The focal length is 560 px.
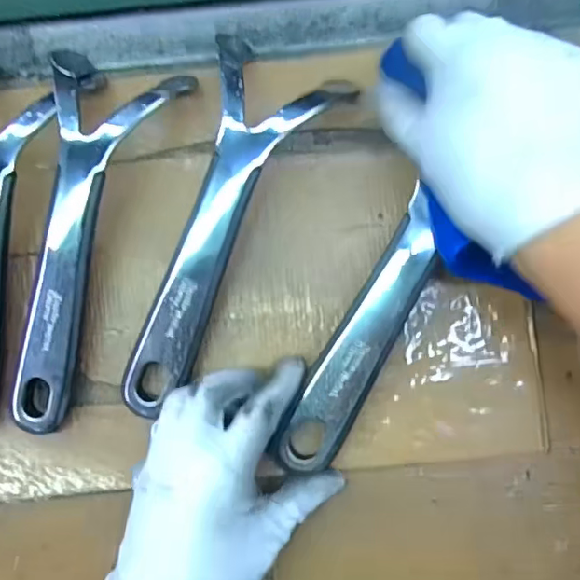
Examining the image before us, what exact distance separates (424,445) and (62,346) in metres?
0.21

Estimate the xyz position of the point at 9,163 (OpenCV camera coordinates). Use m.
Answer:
(-0.156, -0.070, 0.308)

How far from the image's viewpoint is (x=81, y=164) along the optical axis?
30.3cm

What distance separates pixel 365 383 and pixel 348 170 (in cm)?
12.4

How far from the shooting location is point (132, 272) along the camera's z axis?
33.0cm

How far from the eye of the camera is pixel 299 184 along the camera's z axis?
0.33 metres

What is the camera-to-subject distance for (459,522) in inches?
12.11

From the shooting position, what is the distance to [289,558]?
31.2cm

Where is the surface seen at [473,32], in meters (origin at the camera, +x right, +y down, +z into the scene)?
(0.083, -0.116, 0.251)

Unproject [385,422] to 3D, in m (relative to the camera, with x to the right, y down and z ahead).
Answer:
(0.054, 0.075, 0.313)

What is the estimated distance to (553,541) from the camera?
0.30 m

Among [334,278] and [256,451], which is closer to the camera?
[256,451]

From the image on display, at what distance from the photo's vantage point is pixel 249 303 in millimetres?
323

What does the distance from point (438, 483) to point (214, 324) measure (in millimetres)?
155

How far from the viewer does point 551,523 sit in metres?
0.30

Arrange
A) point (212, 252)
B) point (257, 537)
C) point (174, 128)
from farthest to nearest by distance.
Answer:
point (174, 128)
point (212, 252)
point (257, 537)

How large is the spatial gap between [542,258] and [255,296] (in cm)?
15.5

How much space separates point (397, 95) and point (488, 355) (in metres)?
0.15

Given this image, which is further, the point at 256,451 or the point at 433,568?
the point at 433,568

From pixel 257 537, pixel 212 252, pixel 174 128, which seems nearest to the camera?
pixel 257 537

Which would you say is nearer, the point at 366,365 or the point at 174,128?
the point at 366,365

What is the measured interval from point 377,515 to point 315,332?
108 millimetres

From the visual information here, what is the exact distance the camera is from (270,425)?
28.4 cm
